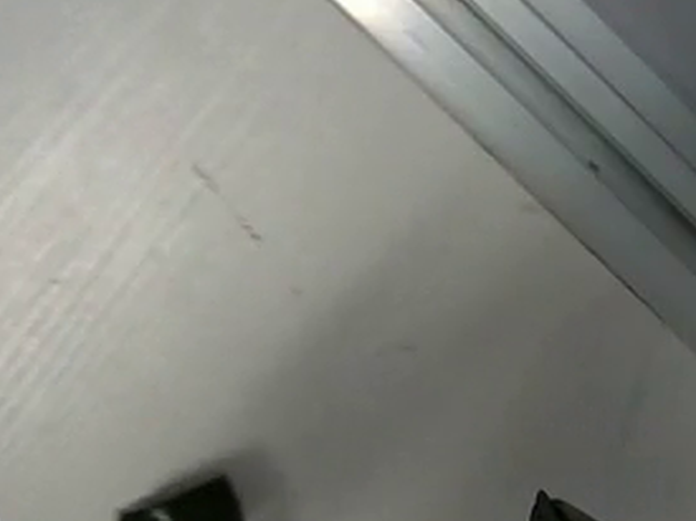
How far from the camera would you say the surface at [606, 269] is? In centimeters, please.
26.4 centimeters
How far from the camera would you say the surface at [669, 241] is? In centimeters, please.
27.8 centimeters
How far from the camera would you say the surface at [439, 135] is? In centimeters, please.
26.0 centimeters
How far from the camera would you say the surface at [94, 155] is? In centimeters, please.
25.5 centimeters
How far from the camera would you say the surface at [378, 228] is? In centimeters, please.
25.9 centimeters
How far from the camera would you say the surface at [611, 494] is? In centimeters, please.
26.4 centimeters
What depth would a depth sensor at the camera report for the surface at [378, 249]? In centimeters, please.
25.9 centimeters
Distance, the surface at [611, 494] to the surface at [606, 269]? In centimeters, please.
6.0 centimeters
